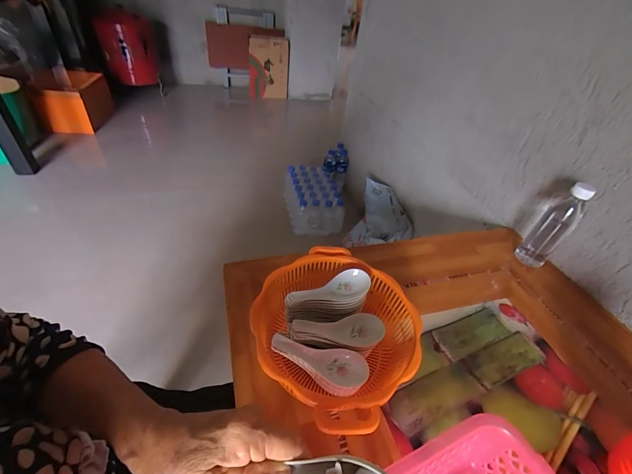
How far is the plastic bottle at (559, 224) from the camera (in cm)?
60.5
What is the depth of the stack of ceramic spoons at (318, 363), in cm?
38.1
